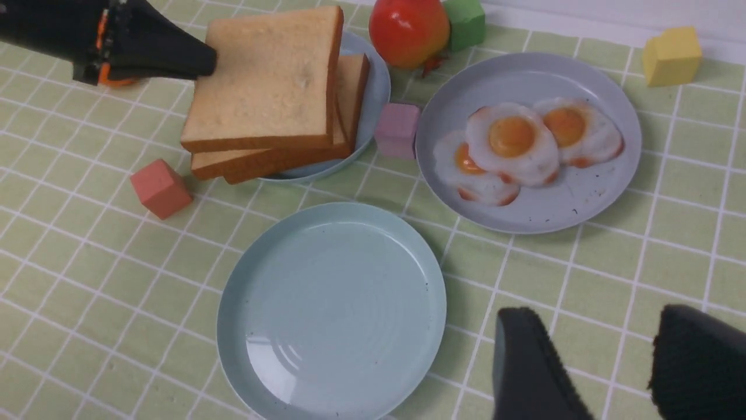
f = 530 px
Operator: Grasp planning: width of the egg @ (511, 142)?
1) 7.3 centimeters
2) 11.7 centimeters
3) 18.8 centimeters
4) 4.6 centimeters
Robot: 1
